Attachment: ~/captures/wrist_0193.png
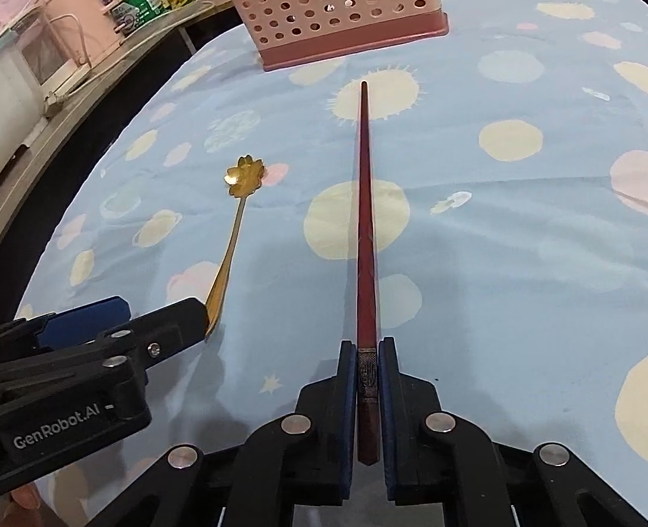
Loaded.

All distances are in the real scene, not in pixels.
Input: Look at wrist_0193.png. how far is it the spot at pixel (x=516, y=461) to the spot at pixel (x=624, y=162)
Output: 16.0 cm.
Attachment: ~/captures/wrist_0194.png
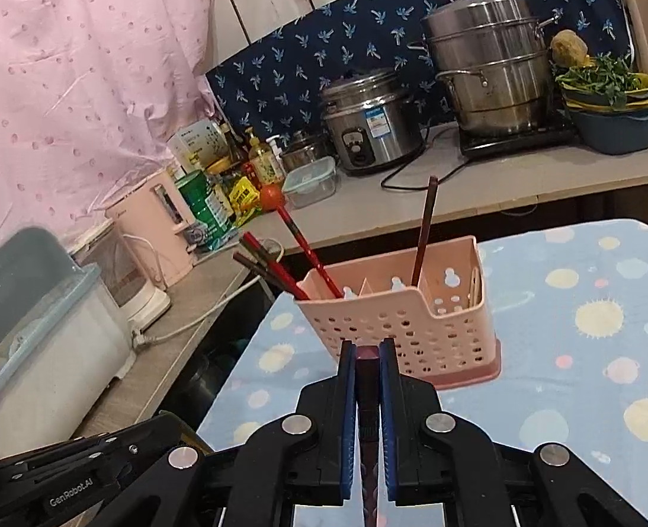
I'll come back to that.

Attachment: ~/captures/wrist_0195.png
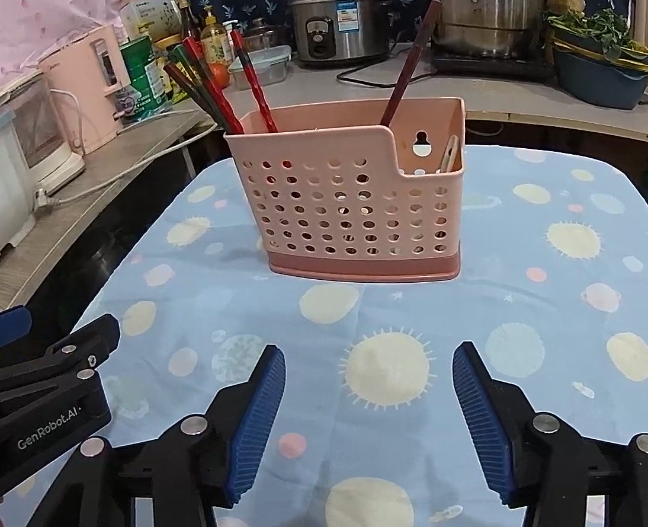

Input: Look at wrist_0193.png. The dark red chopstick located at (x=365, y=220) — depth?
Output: 16.6 cm.
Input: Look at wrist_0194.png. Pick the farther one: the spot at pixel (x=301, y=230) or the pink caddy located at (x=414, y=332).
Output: The spot at pixel (x=301, y=230).
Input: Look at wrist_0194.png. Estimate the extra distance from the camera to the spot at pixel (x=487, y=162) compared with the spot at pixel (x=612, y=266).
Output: 37.2 cm.
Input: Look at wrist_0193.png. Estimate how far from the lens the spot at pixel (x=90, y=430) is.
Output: 7.7 cm.
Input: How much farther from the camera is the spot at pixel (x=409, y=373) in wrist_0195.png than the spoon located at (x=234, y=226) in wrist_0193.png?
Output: 4.5 cm.
